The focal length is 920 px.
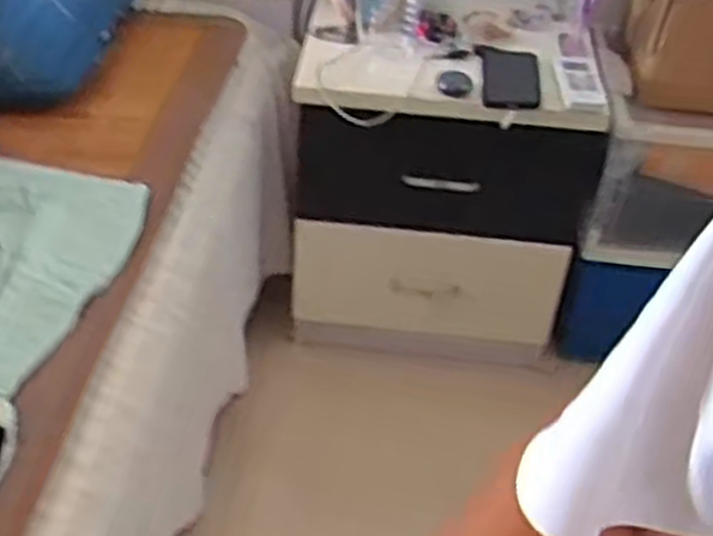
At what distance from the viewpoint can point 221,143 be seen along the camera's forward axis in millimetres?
1226

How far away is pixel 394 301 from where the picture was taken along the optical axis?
1.490 m

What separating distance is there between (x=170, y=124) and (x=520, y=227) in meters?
0.544

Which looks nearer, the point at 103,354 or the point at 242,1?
the point at 103,354

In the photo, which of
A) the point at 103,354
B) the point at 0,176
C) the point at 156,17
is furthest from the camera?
the point at 156,17

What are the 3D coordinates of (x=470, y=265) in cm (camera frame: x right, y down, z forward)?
(17.8, -0.4, 144.1)

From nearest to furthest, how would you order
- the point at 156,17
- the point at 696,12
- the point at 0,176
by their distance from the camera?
the point at 0,176, the point at 696,12, the point at 156,17

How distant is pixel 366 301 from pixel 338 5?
0.468 meters

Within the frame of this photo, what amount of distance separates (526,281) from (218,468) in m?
0.583

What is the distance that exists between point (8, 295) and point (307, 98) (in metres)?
0.545

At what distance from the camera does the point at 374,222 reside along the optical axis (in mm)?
1403

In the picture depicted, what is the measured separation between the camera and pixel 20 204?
1.025 metres

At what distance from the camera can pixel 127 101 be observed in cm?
123.2

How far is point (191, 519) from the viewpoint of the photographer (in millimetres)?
1282

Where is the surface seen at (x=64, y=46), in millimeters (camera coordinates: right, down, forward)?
(-405, -307, 1269)

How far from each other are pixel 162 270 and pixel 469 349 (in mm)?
745

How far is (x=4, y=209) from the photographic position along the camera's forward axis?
101.3cm

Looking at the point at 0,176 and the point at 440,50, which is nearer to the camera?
the point at 0,176

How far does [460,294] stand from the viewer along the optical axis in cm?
147.2

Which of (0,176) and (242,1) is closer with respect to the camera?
(0,176)

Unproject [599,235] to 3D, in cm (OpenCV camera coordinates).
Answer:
(37.5, -5.0, 142.0)

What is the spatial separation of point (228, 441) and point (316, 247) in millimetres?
356

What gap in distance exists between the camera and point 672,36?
1.312 metres
